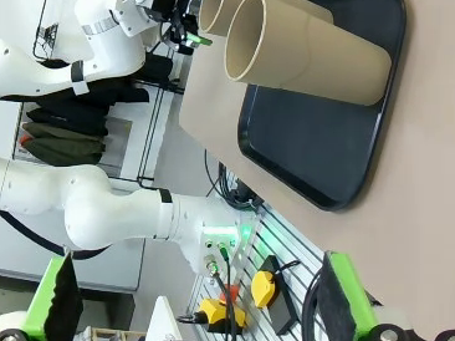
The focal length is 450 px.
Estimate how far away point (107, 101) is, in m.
3.970
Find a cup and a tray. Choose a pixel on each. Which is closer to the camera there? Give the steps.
Cup: pixel (282, 46), depth ~ 38.2 cm
Tray: pixel (313, 142), depth ~ 55.3 cm
Depths: 38.2 < 55.3
Answer: cup
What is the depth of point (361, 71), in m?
0.419
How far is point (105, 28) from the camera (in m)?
0.834
